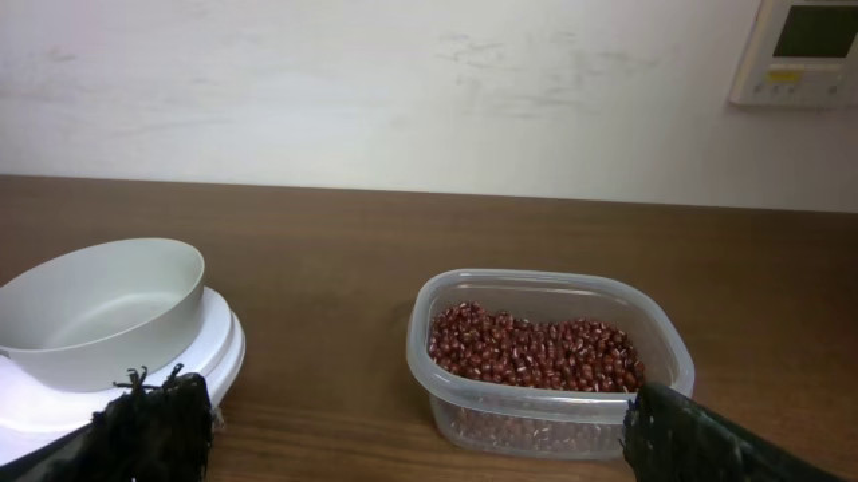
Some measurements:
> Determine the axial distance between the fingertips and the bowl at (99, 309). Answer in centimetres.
Approximately 19.5 centimetres.
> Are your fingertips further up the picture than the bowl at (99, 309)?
No.
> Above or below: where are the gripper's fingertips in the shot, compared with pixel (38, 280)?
The gripper's fingertips appear below pixel (38, 280) in the shot.
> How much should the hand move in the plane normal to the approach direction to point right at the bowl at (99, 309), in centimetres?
It's 24.2 centimetres left and 10.8 centimetres down.
